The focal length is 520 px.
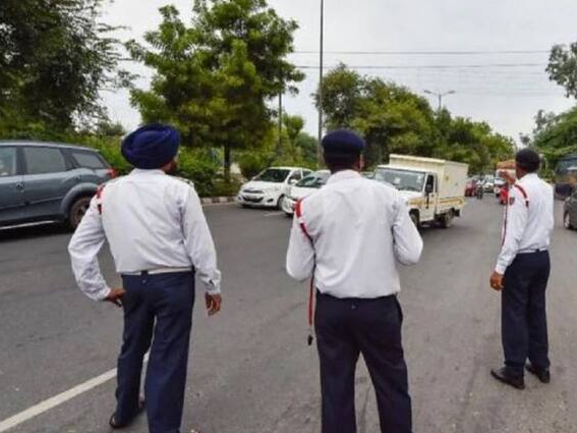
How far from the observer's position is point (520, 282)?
155 inches

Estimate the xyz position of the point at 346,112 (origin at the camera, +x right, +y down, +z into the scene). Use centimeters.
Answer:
(458, -816, 4095)

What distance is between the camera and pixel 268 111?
2220 cm

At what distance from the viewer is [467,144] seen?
54.6 meters

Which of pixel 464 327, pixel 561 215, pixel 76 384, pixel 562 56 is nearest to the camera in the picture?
pixel 76 384

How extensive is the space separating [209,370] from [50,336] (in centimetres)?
174

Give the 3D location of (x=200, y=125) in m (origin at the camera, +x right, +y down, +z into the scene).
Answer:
(-3.31, -3.44, 20.14)

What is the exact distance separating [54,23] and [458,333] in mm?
13402

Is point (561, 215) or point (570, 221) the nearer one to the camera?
point (570, 221)

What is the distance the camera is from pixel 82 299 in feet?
20.4

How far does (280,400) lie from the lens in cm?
367

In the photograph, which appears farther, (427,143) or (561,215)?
(427,143)

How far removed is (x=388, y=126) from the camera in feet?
130

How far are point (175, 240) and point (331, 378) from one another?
1129 mm

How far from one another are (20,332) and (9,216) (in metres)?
5.66

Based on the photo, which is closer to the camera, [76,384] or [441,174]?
[76,384]

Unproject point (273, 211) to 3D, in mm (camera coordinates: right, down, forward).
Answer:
(-523, -179, 18457)

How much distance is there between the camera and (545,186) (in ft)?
13.0

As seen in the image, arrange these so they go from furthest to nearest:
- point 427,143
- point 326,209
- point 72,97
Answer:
point 427,143, point 72,97, point 326,209

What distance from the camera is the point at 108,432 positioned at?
10.7 ft

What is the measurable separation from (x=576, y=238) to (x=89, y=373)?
1382 cm

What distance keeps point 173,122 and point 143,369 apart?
17.3m

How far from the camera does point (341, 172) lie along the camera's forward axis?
263 cm
